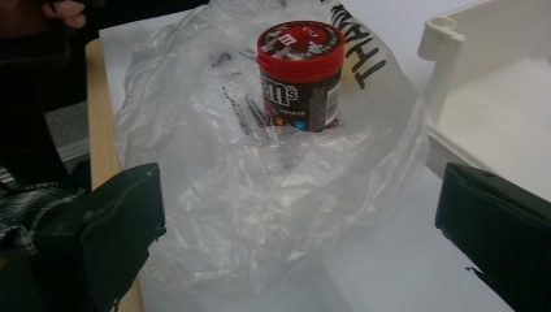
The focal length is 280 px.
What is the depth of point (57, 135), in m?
1.27
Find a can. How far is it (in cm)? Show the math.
Pixel: (300, 44)
Edges: (260, 76), (339, 76)
Apparent size = 339 - 260 = 79 px
Actual size ≈ 5.8 cm
Depth = focal length · actual size / apparent size = 280 · 5.8 / 79 = 20.6 cm
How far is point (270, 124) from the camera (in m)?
0.24
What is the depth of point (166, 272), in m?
0.14
